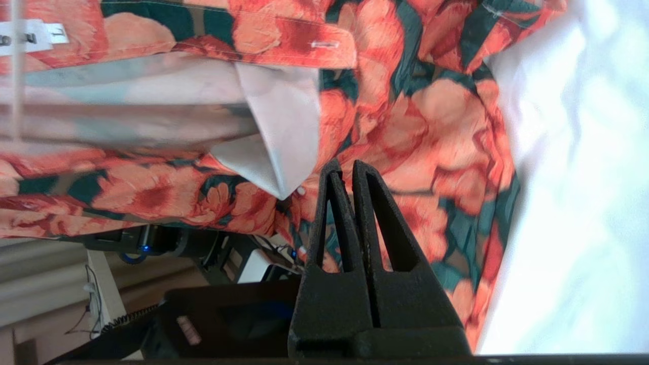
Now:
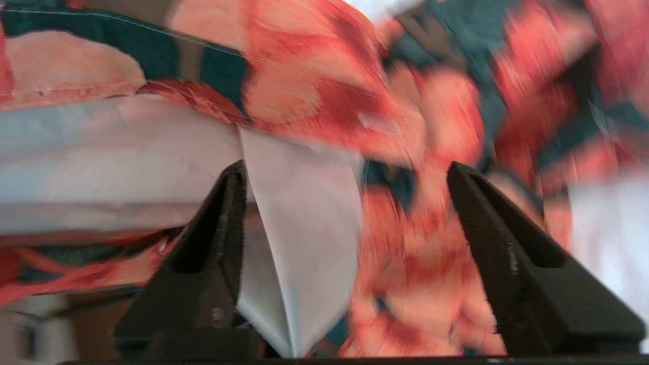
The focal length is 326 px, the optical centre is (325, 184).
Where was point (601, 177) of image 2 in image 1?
[505, 47]
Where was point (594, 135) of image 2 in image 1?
[499, 22]
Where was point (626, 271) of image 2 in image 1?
[535, 106]
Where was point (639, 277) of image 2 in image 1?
[542, 107]
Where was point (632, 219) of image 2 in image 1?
[531, 69]
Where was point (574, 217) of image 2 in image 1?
[497, 82]
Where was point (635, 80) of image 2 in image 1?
out of view
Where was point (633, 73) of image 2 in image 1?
out of view
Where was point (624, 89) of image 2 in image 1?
out of view
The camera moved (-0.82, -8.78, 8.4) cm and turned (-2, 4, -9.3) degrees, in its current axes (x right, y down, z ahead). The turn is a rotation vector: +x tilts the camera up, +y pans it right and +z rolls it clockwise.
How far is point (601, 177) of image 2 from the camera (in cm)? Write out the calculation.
Same point in image 1: (505, 47)
Lens distortion: small
With the camera's turn undone = (505, 47) rotated by (2, -4, 9.3) degrees = (498, 67)
Parallax in y = 67 − 177 = -110 px
Pixels from centre = 67 − 184 = -117 px
Depth = (focal length × move down − pixels from centre × move ahead) ÷ parallax = (326 × (-8.78) − (-117) × 8.4) ÷ (-110) = (-2862.28 − (-982.8)) ÷ (-110) = -1879.48 ÷ (-110) = 17.1 cm
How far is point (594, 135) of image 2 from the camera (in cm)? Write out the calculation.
Same point in image 1: (499, 22)
Lens distortion: small
With the camera's turn undone = (499, 22) rotated by (2, -4, 9.3) degrees = (497, 42)
Parallax in x = 497 − 594 = -97 px
Pixels from centre = 497 − 325 = 172 px
Depth = (focal length × move right − pixels from centre × move ahead) ÷ parallax = (326 × (-0.82) − 172 × 8.4) ÷ (-97) = (-267.32 − 1444.8) ÷ (-97) = -1712.12 ÷ (-97) = 17.7 cm
